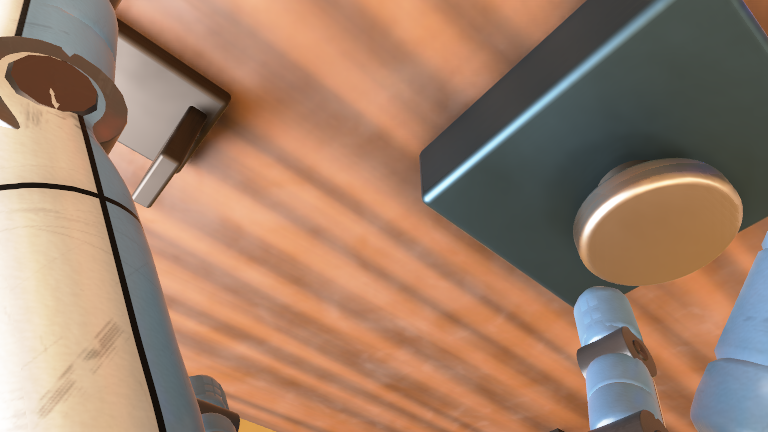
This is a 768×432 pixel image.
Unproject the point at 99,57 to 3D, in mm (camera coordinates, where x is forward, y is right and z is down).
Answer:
(72, -40, -23)

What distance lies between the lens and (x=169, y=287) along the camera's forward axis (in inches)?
14.39

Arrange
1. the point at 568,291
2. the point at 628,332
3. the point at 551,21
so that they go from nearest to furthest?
the point at 628,332
the point at 551,21
the point at 568,291

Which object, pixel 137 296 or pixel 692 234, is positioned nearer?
pixel 137 296

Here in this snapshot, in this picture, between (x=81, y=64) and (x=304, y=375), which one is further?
(x=304, y=375)

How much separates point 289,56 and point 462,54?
0.278 ft

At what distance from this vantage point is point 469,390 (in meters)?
0.451

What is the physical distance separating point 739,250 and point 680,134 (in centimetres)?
16.0

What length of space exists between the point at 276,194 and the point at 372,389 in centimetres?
23.0

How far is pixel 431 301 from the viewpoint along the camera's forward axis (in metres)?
0.370

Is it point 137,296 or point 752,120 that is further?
point 752,120

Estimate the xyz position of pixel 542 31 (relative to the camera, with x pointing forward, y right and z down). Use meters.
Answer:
(0.238, 0.075, -0.087)

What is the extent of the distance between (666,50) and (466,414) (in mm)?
381

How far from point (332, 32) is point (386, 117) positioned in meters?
0.052

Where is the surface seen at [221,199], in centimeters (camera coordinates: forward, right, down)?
(31.0, -10.0, -1.0)

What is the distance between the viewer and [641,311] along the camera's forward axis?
37.4cm

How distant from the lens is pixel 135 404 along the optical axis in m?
0.046

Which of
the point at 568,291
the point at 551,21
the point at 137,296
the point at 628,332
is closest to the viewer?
the point at 137,296

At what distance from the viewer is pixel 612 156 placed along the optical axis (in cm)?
23.0

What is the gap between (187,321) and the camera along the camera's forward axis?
1.285 ft

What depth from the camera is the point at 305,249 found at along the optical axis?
0.337 meters

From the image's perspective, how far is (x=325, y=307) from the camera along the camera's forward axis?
1.238ft

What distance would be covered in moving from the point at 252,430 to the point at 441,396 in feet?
2.961
